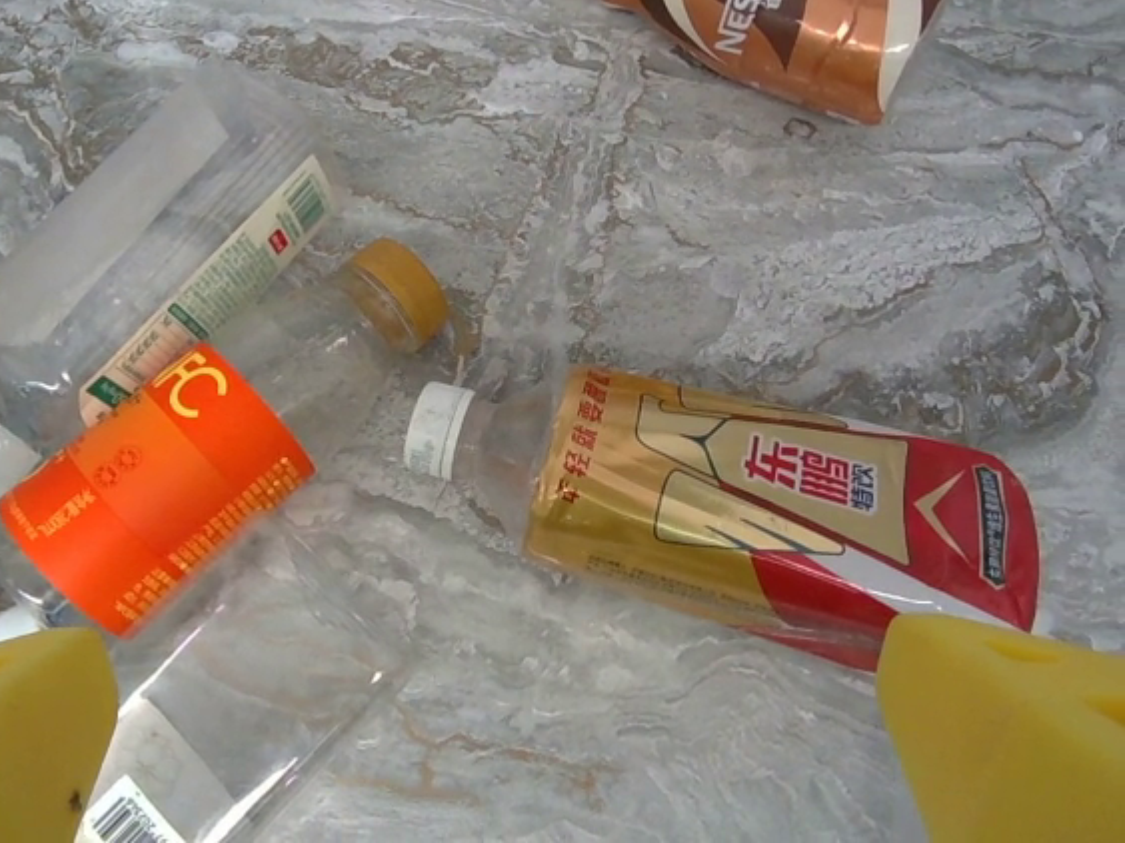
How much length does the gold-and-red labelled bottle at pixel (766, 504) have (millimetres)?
180 mm
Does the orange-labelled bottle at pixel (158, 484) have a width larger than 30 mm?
yes
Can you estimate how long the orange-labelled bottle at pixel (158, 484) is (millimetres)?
158 mm
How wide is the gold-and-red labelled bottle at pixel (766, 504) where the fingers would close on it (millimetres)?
66 mm
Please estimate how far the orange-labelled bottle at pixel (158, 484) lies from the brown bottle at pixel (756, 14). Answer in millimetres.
279 mm
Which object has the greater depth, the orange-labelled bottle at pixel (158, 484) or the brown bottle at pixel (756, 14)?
the brown bottle
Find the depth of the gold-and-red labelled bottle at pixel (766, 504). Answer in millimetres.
215 mm
